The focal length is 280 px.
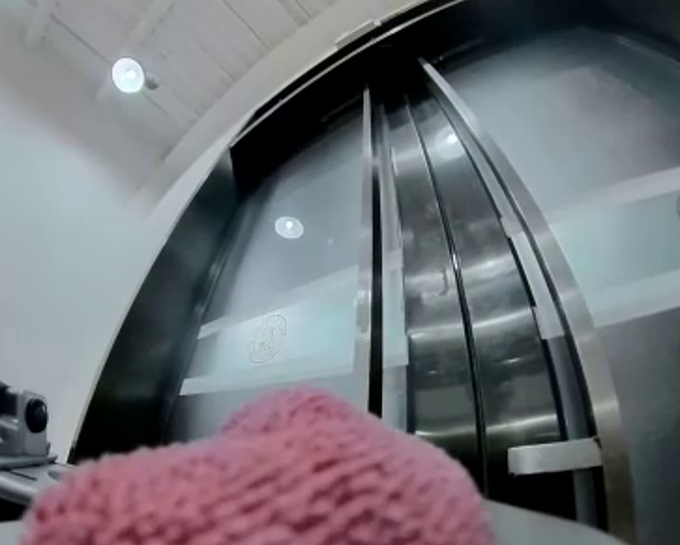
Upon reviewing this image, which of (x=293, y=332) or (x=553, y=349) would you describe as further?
(x=293, y=332)

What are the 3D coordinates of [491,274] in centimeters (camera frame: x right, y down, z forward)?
(22.2, -0.3, 39.2)

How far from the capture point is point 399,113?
91.2 centimetres

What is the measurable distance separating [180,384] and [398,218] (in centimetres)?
76.9

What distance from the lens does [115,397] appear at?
25.03 inches

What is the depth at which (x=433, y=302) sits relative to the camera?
421 millimetres

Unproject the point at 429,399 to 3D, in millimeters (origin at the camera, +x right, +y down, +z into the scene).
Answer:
(119, 162, 333)

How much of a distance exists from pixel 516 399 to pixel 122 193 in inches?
185.95

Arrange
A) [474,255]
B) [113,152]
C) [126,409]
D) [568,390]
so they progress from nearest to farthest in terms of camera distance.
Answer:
[568,390], [474,255], [126,409], [113,152]

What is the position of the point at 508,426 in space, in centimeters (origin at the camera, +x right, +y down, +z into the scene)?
(19.2, 16.4, 26.0)

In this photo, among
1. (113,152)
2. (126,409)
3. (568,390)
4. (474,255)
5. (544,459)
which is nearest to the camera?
(544,459)

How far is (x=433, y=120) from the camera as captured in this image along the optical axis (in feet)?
2.497

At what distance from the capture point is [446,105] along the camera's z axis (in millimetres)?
771

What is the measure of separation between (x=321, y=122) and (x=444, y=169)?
0.924 m

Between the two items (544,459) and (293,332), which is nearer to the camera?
(544,459)

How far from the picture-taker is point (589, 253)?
344 millimetres

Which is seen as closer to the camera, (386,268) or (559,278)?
(559,278)

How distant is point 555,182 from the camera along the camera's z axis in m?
0.448

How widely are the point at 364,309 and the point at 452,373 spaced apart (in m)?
0.145

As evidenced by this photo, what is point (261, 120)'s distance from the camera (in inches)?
52.44

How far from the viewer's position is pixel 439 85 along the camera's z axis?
731 mm

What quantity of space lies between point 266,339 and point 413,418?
0.396 meters

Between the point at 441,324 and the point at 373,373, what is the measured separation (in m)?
0.133
